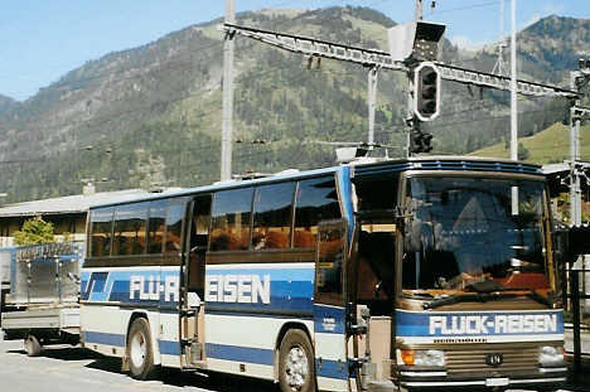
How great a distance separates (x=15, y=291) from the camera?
29.6 meters

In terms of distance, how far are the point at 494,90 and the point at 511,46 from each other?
8399mm

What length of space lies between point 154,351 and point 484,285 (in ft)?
28.1

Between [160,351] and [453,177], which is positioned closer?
[453,177]

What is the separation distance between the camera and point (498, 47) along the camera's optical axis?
1432 inches

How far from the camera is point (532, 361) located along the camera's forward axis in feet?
46.1

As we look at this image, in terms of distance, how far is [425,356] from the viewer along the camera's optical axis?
530 inches

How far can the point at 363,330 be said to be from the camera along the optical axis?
14313 millimetres

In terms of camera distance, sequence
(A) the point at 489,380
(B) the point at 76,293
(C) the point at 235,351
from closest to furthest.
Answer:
(A) the point at 489,380 → (C) the point at 235,351 → (B) the point at 76,293

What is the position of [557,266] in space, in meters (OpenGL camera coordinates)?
(3.63, -0.97, -14.46)

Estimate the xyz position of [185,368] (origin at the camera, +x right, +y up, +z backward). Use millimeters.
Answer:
(-2003, -3170, -19199)

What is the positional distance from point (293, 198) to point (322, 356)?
8.42ft

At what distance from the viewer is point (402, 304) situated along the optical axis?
44.7 ft

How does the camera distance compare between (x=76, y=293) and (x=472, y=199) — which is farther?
(x=76, y=293)

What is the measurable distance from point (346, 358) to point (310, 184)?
9.16ft

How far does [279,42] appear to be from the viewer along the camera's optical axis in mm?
33589

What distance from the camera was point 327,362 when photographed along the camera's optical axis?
49.4ft

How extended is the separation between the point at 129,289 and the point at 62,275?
820 cm

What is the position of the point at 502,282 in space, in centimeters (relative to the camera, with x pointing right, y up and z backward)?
(275, -115, -1389)

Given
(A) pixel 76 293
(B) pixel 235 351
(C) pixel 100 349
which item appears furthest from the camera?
(A) pixel 76 293

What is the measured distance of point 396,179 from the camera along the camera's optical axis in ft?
46.0

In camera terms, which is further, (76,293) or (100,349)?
(76,293)

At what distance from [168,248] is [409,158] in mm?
7425
